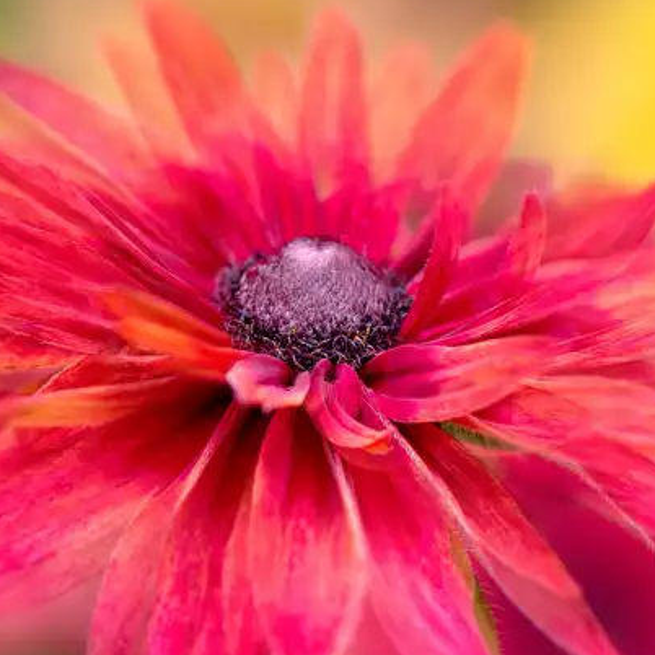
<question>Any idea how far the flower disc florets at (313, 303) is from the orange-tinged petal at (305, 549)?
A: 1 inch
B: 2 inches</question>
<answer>A: 1 inch</answer>
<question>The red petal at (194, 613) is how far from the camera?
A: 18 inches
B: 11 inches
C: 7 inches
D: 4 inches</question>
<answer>C: 7 inches</answer>
